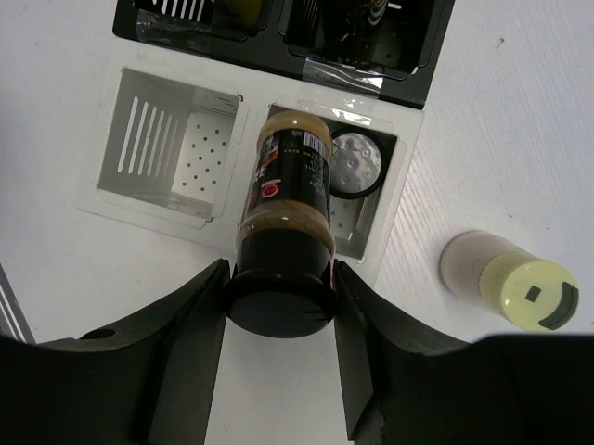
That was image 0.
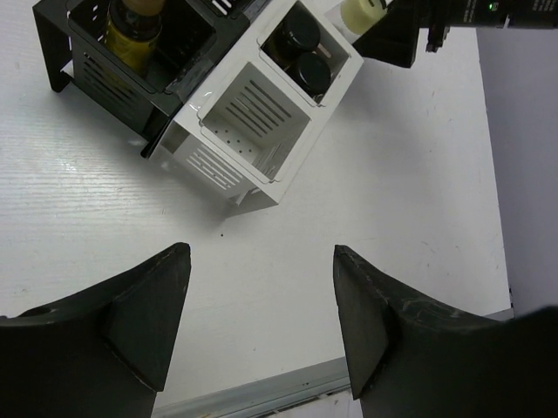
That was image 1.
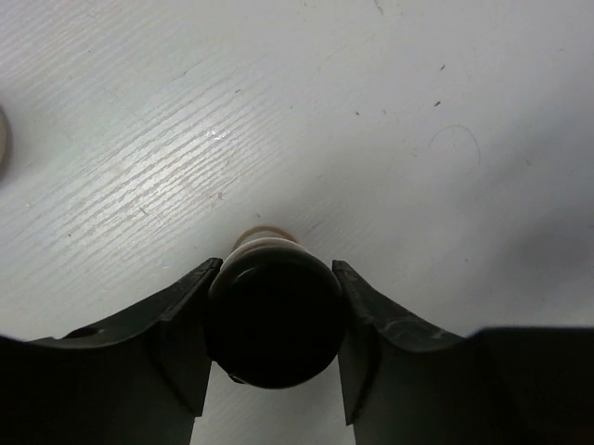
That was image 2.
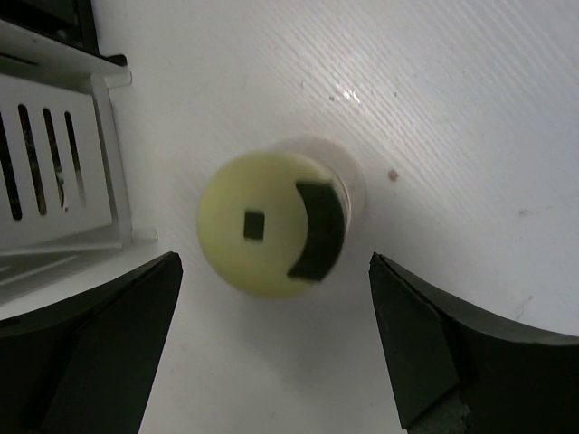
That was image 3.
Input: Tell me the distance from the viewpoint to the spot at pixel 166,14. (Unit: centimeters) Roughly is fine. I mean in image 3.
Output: 21 cm
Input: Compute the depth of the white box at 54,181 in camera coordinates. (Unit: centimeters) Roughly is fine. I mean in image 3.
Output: 17 cm
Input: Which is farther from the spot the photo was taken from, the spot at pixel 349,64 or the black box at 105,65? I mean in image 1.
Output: The spot at pixel 349,64
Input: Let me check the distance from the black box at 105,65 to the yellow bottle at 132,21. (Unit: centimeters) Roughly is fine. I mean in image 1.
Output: 4 cm
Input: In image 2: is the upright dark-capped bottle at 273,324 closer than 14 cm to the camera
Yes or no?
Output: Yes
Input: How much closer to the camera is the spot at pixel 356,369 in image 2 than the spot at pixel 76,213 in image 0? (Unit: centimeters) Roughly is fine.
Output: 27 cm
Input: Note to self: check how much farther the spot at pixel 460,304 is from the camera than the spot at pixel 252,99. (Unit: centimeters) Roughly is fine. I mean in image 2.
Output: 3 cm
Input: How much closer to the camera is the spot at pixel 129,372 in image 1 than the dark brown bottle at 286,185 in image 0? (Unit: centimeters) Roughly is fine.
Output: 6 cm
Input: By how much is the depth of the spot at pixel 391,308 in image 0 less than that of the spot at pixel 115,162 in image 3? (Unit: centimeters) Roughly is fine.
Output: 13 cm
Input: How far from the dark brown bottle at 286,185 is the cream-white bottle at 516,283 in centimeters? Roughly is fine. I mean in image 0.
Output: 17 cm
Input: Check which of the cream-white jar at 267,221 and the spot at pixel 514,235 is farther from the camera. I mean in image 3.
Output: The spot at pixel 514,235
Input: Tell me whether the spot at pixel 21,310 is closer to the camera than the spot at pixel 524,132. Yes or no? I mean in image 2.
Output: Yes
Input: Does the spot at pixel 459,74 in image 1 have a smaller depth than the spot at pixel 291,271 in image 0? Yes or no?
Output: No
